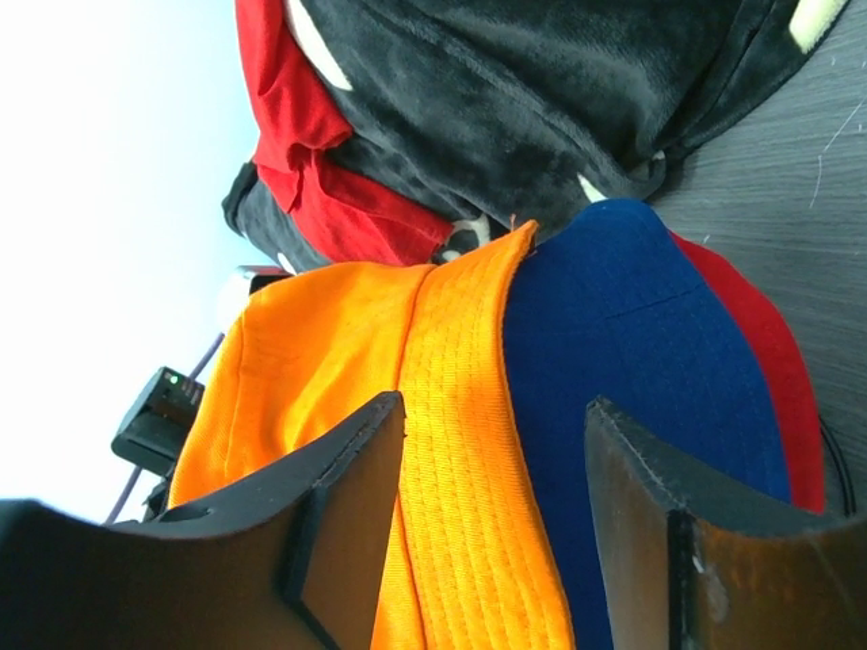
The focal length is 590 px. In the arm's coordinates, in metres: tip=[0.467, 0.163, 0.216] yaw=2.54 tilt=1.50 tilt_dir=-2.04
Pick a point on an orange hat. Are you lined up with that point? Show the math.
Orange hat: pixel (403, 331)
Where the gripper would land, going straight down: (730, 451)
Gap right in the image ≈ -0.043 m
Gap up in the image ≈ 0.042 m
Image right, in the arm's axes = (cos(yaw), sin(yaw)) = (cos(2.54), sin(2.54)) = (-0.824, 0.566)
Image up, in the arm's axes = (-sin(yaw), cos(yaw)) = (-0.566, -0.824)
Move = gap right · image right + gap up · image up = -0.043 · (-0.824, 0.566) + 0.042 · (-0.566, -0.824) = (0.012, -0.059) m
Target = tip + move = (0.467, 0.163) + (0.012, -0.059) = (0.479, 0.104) m
Length of the move = √(0.012² + (-0.059)²) = 0.060 m
Lined up (within 0.02 m)? 0.060 ≥ 0.02, so no
